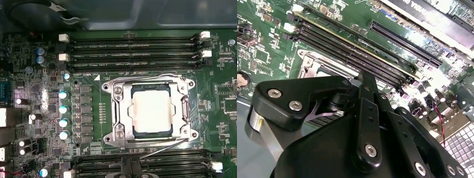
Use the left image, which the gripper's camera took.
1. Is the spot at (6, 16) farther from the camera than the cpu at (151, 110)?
No.
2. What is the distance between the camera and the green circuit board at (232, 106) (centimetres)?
It's roughly 20.1cm from the lens.
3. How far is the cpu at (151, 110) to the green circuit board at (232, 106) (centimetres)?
I'd say 9.7cm.
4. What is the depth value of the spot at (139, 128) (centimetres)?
18.6cm from the camera.
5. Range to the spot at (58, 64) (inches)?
Roughly 7.7in.
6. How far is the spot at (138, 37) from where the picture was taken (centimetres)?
It's roughly 19.9cm from the lens.
